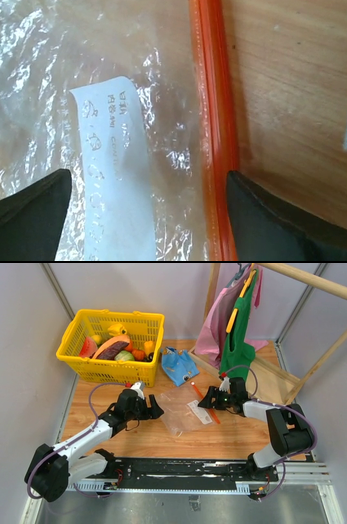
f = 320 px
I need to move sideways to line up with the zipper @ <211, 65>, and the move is 3 centimeters to the right.
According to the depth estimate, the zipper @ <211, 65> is 15 centimeters from the camera.
